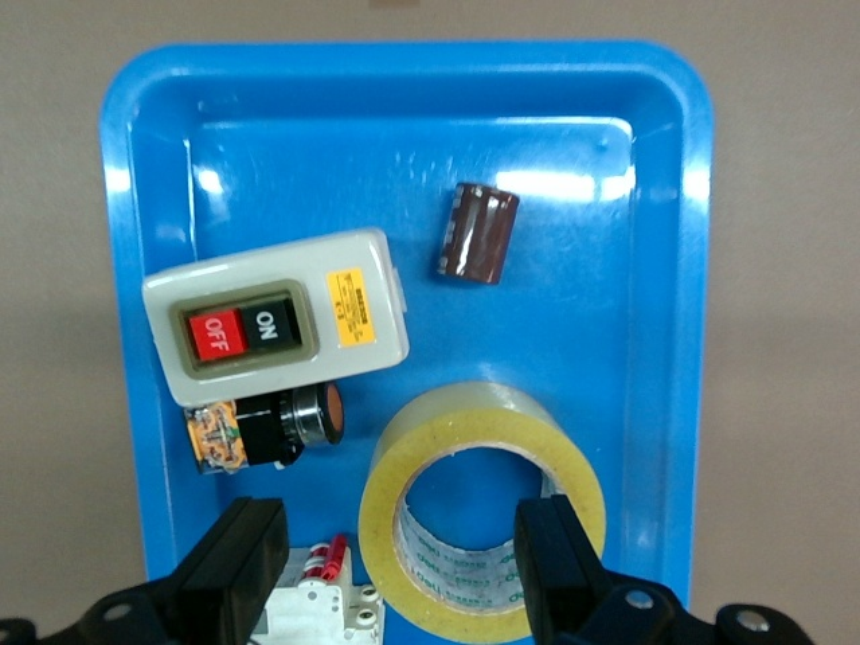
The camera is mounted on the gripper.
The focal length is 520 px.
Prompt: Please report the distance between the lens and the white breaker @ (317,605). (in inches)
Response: 9.7in

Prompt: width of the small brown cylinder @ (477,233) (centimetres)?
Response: 2.9cm

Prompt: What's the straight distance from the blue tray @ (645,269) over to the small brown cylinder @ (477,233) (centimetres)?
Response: 8.7cm

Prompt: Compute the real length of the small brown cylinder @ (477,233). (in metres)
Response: 0.042m

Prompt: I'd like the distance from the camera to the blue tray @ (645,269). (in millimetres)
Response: 253mm

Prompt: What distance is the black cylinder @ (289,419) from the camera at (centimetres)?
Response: 23.6cm

